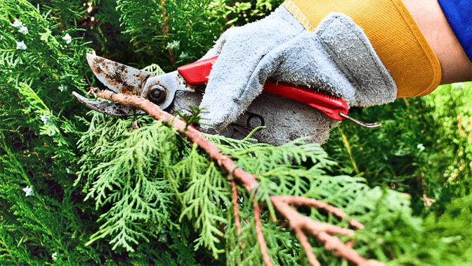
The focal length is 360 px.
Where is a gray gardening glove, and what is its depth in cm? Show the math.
Pixel: (293, 65)
Edges: (208, 81), (381, 62)
Size in the image = √((381 - 208)² + (81 - 62)²) = 174 px
Physical size ≈ 11.8 cm
Depth = focal length · physical size / size in the image = 360 · 11.8 / 174 = 24.4 cm
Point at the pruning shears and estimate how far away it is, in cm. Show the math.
Pixel: (194, 85)
Edges: (74, 93), (378, 123)
Size in the image = √((378 - 74)² + (123 - 93)²) = 305 px
Physical size ≈ 22.0 cm
Depth = focal length · physical size / size in the image = 360 · 22.0 / 305 = 26.0 cm
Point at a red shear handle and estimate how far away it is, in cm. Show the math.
Pixel: (271, 87)
Edges: (178, 67), (347, 108)
Size in the image = √((347 - 178)² + (108 - 67)²) = 174 px
Physical size ≈ 12.3 cm
Depth = focal length · physical size / size in the image = 360 · 12.3 / 174 = 25.4 cm
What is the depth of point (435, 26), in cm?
24.5
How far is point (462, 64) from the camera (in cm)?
25.2
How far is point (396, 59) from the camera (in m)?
0.253
